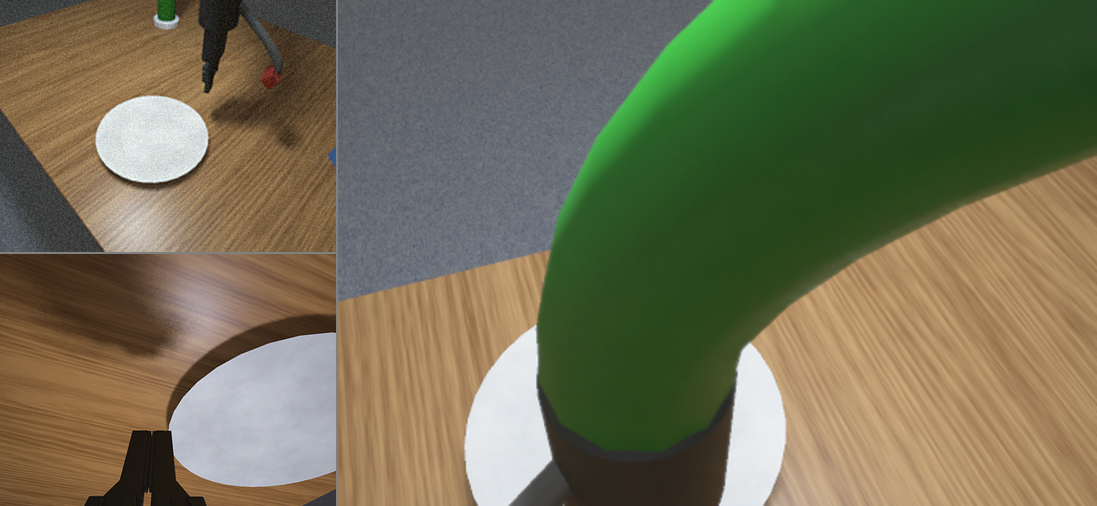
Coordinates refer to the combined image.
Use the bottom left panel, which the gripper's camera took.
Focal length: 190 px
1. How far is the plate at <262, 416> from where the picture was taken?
Approx. 20.0 cm.
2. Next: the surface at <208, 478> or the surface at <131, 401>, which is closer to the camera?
The surface at <131, 401>.
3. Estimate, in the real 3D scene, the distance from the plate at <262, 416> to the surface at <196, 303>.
Approx. 13.8 cm.
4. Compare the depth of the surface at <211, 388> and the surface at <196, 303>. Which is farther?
The surface at <211, 388>.
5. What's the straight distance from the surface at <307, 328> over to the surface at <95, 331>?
Approx. 16.5 cm.
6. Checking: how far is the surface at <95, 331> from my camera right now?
Approx. 15.1 cm.
